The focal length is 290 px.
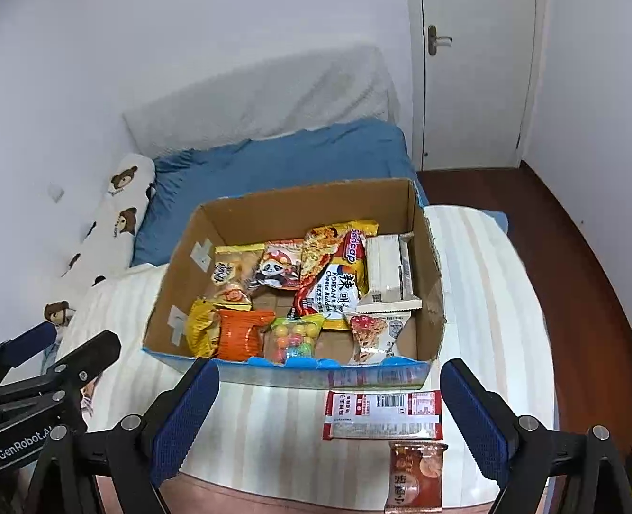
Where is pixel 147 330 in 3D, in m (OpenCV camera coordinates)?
(-0.212, 0.087, 0.313)

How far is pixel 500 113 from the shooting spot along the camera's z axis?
1.46 metres

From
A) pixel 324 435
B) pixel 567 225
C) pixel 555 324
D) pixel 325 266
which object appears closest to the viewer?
pixel 324 435

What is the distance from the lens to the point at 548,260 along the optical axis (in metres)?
1.21

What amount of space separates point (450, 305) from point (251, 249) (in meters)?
0.31

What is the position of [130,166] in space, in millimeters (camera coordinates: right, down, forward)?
(-1009, -502, 1297)

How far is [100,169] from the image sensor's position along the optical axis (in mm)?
1202

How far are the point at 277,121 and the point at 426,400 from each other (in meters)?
1.55

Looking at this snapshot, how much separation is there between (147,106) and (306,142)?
0.99 metres

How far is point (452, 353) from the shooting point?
30.9cm

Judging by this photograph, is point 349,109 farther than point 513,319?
Yes

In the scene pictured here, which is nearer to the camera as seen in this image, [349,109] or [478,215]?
[478,215]

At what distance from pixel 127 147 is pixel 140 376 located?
1.62 m

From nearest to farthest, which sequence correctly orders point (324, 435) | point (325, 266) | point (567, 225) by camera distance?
1. point (324, 435)
2. point (325, 266)
3. point (567, 225)

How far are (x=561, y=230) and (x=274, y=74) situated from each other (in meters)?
1.87

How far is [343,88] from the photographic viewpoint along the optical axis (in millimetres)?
1362

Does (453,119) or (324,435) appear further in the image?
(453,119)

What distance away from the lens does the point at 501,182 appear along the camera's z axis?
5.380 ft

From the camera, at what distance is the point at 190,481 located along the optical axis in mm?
273

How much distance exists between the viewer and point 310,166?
124.8 cm

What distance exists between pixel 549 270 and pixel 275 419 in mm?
1539

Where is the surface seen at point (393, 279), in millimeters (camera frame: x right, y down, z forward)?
(92, 26, 336)

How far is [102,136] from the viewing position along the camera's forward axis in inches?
47.18
